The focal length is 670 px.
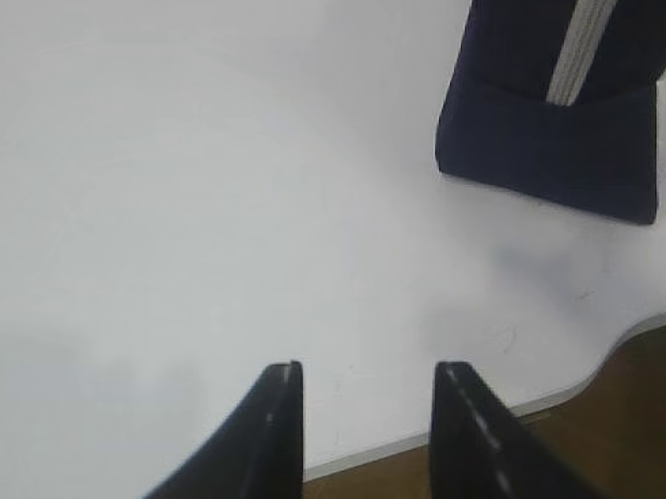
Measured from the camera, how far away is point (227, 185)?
1.535ft

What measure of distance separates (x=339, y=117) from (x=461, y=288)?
0.173 m

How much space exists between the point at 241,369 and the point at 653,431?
0.959 metres

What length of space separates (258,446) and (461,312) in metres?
0.315

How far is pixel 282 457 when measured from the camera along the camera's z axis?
0.309ft

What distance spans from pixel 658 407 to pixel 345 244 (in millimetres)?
928

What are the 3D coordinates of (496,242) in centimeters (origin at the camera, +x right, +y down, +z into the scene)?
(10.3, -0.4, 41.7)

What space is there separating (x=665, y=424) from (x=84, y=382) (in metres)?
1.027

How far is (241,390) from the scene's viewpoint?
0.375 meters

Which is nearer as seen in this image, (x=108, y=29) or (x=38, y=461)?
(x=38, y=461)

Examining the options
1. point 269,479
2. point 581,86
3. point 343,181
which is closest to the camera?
point 269,479

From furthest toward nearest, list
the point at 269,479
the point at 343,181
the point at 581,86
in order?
the point at 343,181 → the point at 581,86 → the point at 269,479

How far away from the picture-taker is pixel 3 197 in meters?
0.480

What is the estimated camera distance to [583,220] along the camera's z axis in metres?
0.421

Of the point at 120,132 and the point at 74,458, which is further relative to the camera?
the point at 120,132

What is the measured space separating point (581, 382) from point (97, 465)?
261 millimetres

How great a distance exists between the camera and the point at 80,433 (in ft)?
1.215

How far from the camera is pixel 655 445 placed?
1097mm

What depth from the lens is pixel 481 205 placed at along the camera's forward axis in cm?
43.6

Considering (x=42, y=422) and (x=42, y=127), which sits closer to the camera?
(x=42, y=422)

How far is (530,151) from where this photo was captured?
400 mm

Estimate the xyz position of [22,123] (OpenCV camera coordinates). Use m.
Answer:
(-0.240, -0.098, 0.527)

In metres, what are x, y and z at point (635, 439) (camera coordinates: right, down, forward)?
(0.499, 0.314, 1.104)
